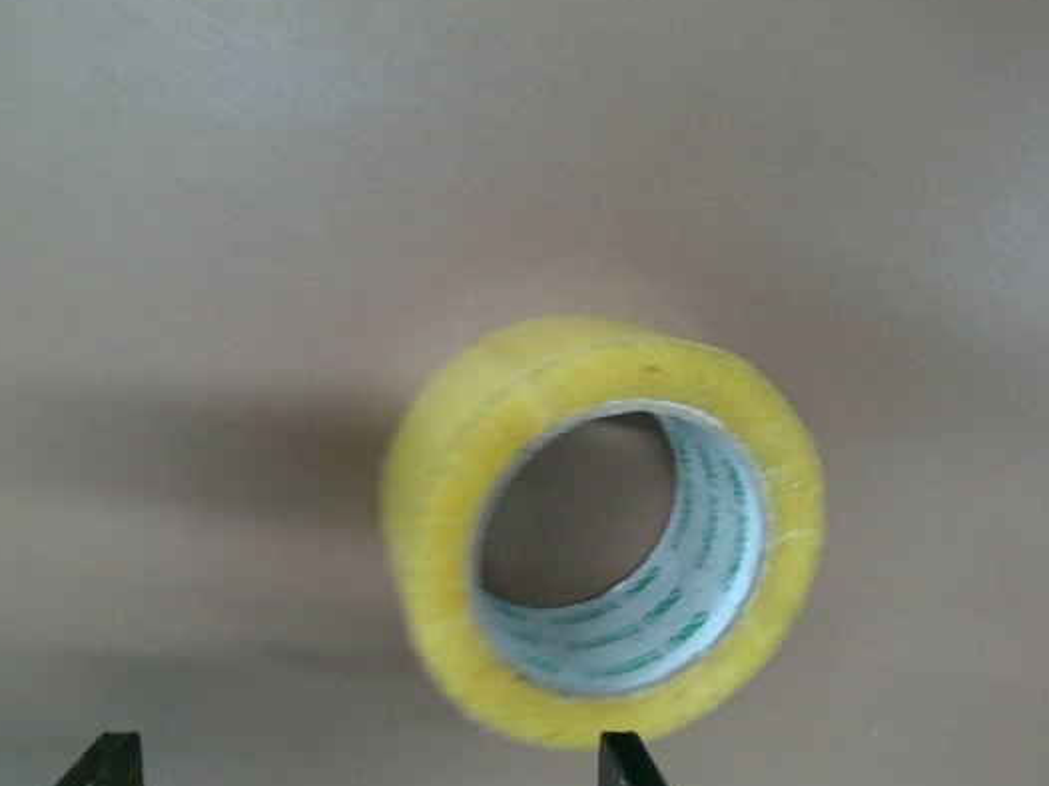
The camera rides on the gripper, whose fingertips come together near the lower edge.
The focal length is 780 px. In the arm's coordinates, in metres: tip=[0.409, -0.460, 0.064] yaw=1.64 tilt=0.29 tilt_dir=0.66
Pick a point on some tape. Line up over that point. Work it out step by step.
Tape: at (643, 657)
Spot straight below the gripper: (347, 596)
Gap right in the picture: about 0.078 m
Gap up in the picture: about -0.008 m
Picture right, in the arm's axes = (cos(yaw), sin(yaw)) = (cos(1.64), sin(1.64)) = (-0.069, 0.998)
Picture up, in the arm's axes = (-sin(yaw), cos(yaw)) = (-0.998, -0.069)
Move = gap right * picture right + gap up * picture up = 0.078 * (-0.069, 0.998) + (-0.008) * (-0.998, -0.069) = (0.003, 0.078) m
Goal = tip + move = (0.409, -0.460) + (0.003, 0.078) = (0.412, -0.382) m
Length of the move = sqrt(0.003^2 + 0.078^2) = 0.078 m
Already lined up (within 0.02 m)? 0.078 >= 0.02, so no
